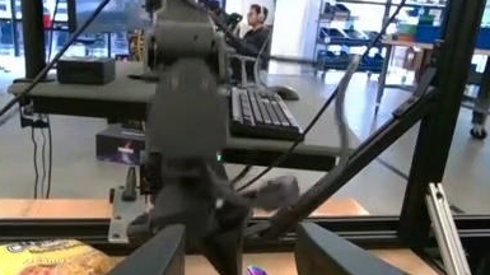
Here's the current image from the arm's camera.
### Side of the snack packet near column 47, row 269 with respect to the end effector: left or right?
From what I can see, left.

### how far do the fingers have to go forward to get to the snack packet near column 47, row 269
Estimated 25.6 cm.

